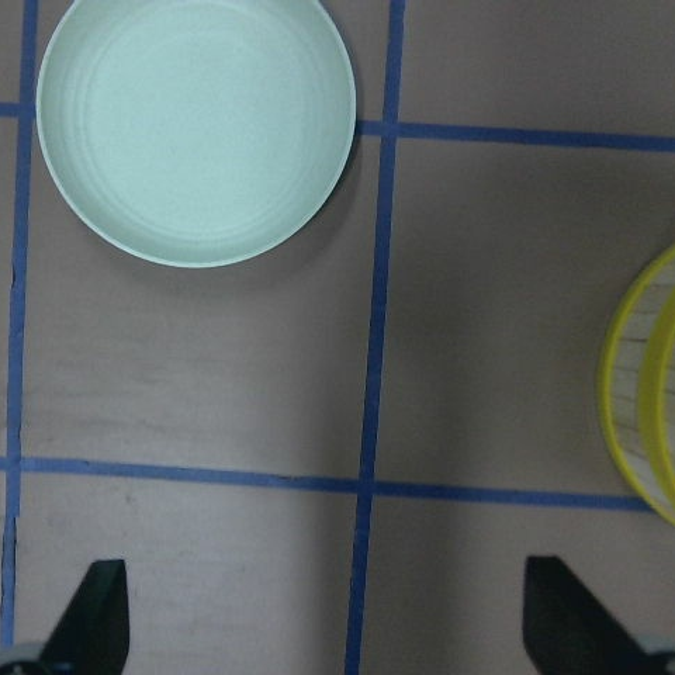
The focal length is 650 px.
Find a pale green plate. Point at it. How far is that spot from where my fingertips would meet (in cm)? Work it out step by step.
Where the fingertips would meet: at (321, 573), depth ~ 16.0 cm
Pale green plate: at (197, 118), depth ~ 43.0 cm
Ahead = object depth - fingertip depth = 43.0 - 16.0 = 27.0 cm
Right of the fingertips ~ -6.2 cm
Down from the fingertips ~ -20.2 cm
Distance = sqrt(ahead**2 + right**2 + down**2) = sqrt(27.0**2 + (-6.2)**2 + (-20.2)**2) = 34.3 cm
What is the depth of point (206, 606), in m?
0.449
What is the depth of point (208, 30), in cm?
42.6
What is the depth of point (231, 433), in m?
0.442
